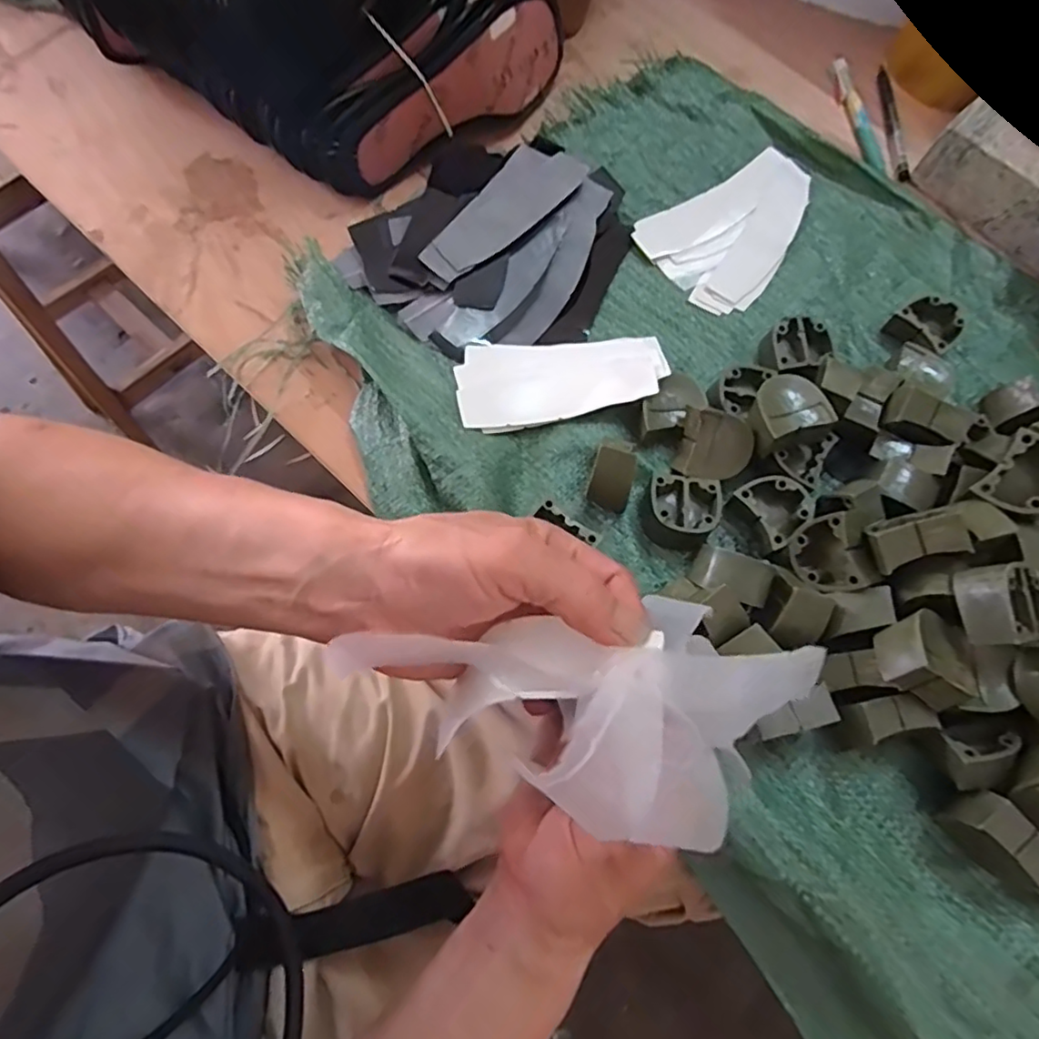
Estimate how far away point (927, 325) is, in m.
0.430
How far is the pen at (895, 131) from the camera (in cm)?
52.5
